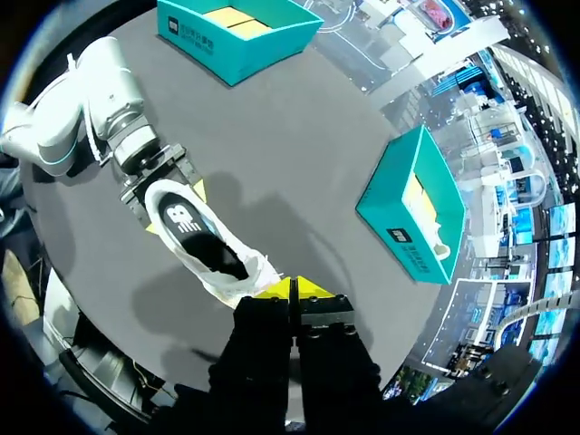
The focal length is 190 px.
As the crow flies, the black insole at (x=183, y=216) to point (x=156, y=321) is 8.7 inches.
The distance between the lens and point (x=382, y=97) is 22.2 inches.
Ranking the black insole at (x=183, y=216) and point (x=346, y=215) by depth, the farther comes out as point (x=346, y=215).
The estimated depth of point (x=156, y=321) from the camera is 9.7 inches.
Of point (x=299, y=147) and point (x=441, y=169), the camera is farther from point (x=441, y=169).
